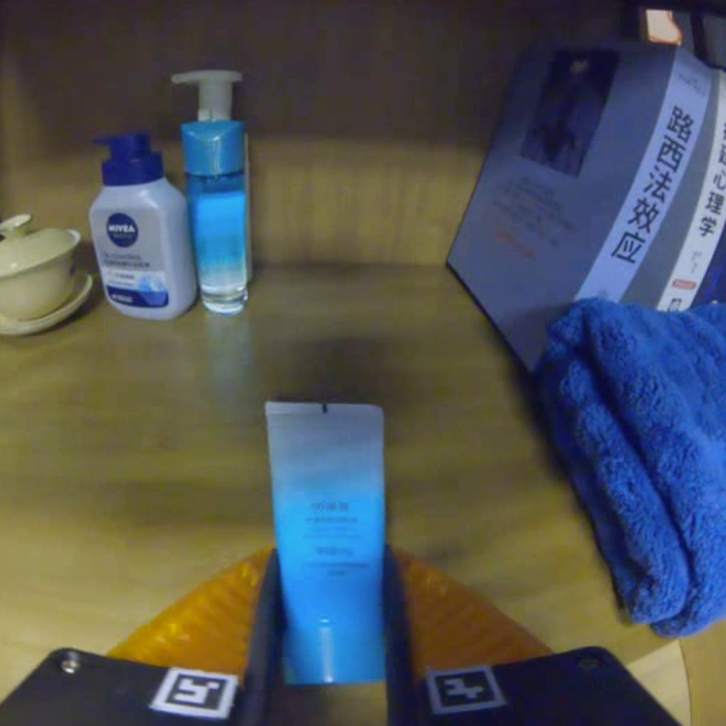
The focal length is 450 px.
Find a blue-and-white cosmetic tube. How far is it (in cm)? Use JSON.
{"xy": [327, 509], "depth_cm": 13.4}
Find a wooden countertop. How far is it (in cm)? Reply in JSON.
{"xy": [79, 453], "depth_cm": 18.9}
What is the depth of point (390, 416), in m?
0.225
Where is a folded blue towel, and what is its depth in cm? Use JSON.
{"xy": [692, 453], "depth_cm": 12.6}
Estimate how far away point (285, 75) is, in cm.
23.8
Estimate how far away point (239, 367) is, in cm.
25.0
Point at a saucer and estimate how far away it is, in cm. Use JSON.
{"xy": [37, 321], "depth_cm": 25.2}
